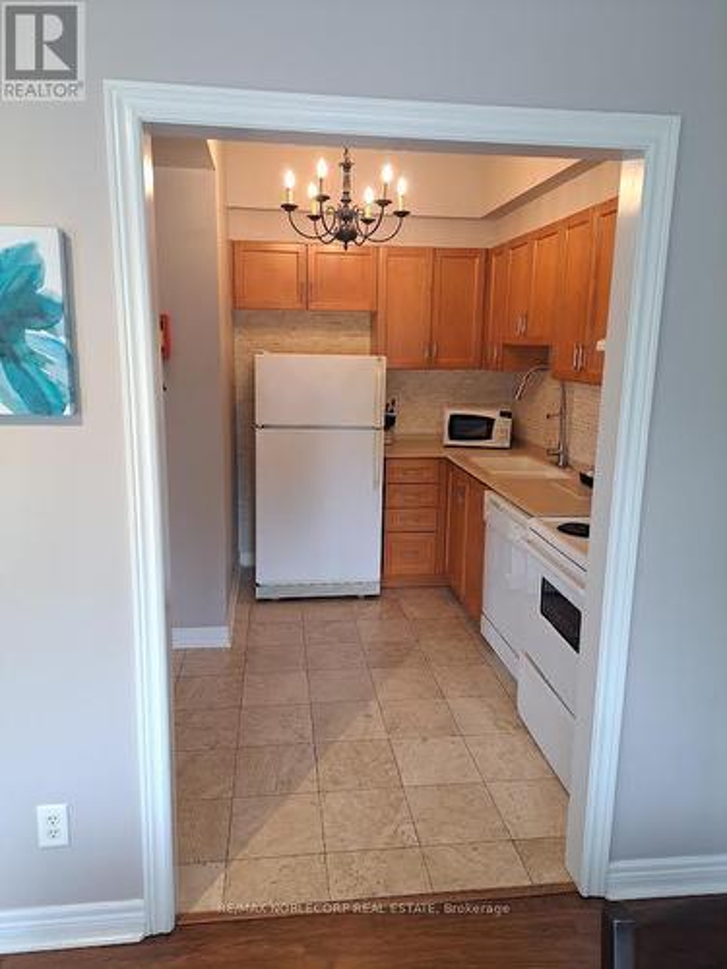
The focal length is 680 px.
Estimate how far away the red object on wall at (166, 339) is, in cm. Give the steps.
Edge pixels: (164, 312), (166, 361)
True size ≈ 24.2 cm
Size in pixels = √((166 - 164)² + (361 - 312)²) = 49 px
Distance = focal length · true size / size in pixels = 680 · 24.2 / 49 = 335.8 cm
